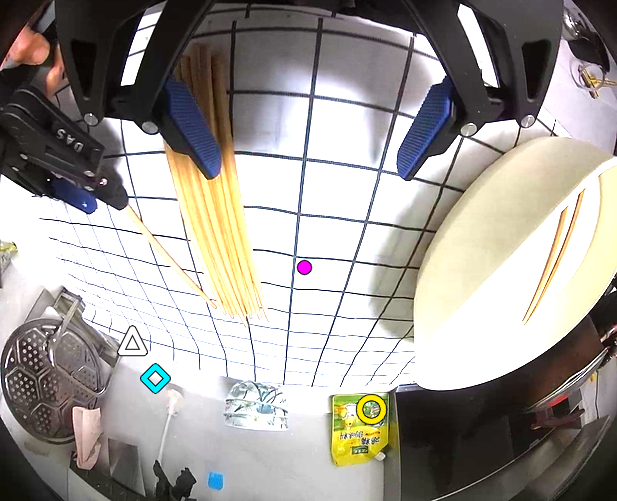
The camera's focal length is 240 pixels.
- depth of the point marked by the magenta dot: 19 centimeters
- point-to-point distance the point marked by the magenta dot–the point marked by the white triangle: 36 centimeters
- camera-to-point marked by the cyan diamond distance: 41 centimeters
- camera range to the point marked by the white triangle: 30 centimeters
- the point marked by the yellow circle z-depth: 40 centimeters
